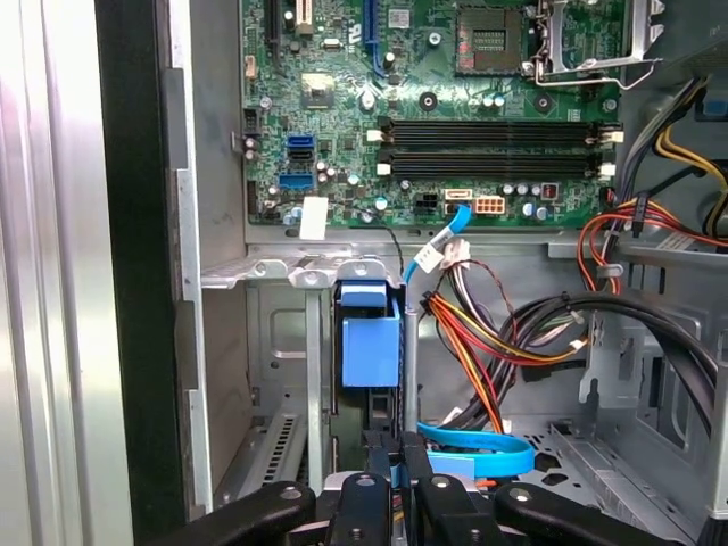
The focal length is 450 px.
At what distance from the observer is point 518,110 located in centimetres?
29.1

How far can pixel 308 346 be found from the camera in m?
0.170

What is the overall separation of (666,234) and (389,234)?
0.170 meters

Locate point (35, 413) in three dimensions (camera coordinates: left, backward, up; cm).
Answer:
(24.8, -33.6, -10.2)

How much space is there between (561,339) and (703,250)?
10.5 cm

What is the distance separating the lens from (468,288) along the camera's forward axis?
0.960 ft

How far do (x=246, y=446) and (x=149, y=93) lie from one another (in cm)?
21.9

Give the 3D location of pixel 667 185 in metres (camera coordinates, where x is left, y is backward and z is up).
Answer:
(-0.208, -0.305, 0.064)

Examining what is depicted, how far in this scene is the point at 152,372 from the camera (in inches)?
5.98

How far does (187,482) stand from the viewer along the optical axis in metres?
0.161

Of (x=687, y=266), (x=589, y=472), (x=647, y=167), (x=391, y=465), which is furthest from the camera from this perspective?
(x=647, y=167)

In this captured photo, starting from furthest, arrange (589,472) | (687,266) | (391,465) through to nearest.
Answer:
1. (589,472)
2. (687,266)
3. (391,465)

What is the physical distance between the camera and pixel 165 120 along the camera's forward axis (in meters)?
0.144

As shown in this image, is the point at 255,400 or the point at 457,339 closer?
the point at 457,339

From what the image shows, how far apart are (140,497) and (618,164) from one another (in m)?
0.326

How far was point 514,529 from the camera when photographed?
0.101m

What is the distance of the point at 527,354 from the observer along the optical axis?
24.8 cm

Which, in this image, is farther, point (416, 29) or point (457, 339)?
point (416, 29)

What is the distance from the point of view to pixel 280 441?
0.278m

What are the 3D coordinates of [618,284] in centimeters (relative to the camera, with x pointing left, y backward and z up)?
(-16.1, -28.2, -0.4)

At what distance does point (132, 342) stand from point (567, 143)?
10.74 inches

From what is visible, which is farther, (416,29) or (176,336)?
(416,29)

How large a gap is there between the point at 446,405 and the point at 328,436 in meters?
0.174
